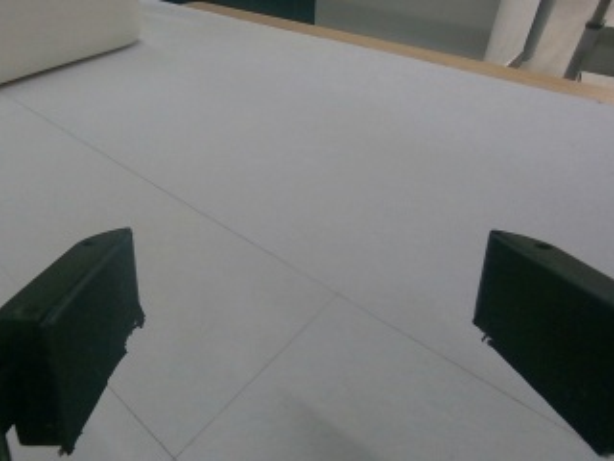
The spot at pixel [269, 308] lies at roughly 18.2 centimetres from the camera.
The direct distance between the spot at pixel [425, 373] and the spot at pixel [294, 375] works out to 5.0 centimetres.
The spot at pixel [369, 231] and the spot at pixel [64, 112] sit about 26.0 centimetres from each other.
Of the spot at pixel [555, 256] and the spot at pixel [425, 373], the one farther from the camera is the spot at pixel [425, 373].
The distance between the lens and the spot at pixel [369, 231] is 22.3 centimetres.
